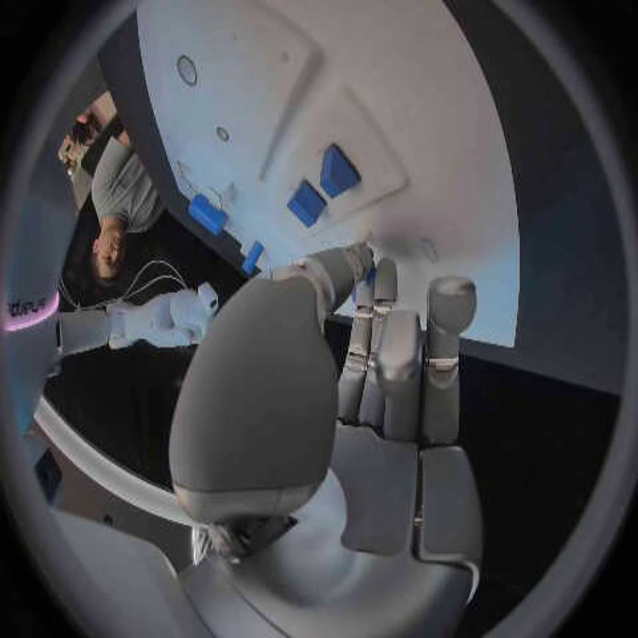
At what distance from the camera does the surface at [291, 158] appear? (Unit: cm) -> About 10.0 cm from the camera.
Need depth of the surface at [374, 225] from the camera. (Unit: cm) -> Approximately 12.3 cm.
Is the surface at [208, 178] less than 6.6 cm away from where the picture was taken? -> Nope.
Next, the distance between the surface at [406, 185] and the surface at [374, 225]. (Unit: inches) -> Just about 1.6 in.
